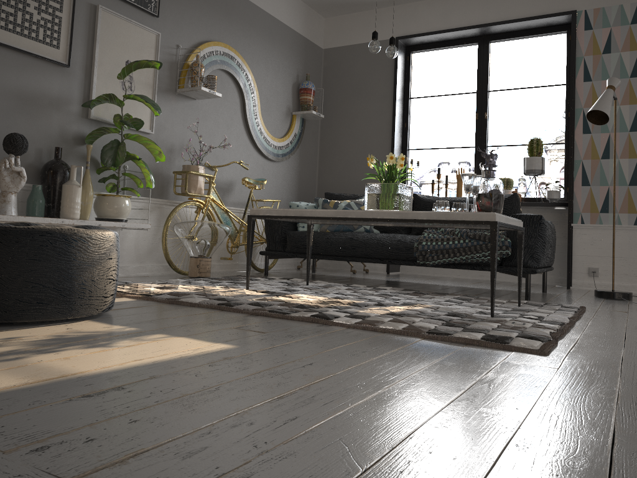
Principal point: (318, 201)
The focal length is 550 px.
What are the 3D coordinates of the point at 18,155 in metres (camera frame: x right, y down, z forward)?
(-1.74, -0.26, 3.19)

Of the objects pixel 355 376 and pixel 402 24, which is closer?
pixel 355 376

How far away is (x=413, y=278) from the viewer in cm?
540

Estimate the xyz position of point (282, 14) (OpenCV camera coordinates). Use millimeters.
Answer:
(-387, -1992, 5853)

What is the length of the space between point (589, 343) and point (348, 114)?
462 centimetres

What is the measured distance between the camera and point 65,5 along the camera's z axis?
3611 millimetres

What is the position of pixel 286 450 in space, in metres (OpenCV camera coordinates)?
(-0.05, 0.40, 0.89)

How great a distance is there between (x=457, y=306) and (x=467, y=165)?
3517 centimetres

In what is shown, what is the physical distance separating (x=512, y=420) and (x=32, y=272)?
5.14 ft

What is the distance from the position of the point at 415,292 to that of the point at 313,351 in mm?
2057

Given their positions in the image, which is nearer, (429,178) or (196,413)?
(196,413)

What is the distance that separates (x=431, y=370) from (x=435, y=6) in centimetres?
523

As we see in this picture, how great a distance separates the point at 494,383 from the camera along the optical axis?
1.40m

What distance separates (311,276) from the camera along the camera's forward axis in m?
4.97

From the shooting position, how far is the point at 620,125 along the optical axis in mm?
4977

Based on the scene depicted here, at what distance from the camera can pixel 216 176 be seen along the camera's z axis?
4962mm

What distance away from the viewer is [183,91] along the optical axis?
448 centimetres

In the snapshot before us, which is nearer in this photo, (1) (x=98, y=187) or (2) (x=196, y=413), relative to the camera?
(2) (x=196, y=413)

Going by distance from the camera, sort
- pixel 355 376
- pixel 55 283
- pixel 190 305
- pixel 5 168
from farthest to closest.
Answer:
pixel 5 168
pixel 190 305
pixel 55 283
pixel 355 376

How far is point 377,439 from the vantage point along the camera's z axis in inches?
37.6

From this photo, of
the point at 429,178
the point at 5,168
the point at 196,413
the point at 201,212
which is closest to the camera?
the point at 196,413

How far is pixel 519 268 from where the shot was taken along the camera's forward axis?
316 cm

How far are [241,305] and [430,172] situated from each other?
36.5 metres
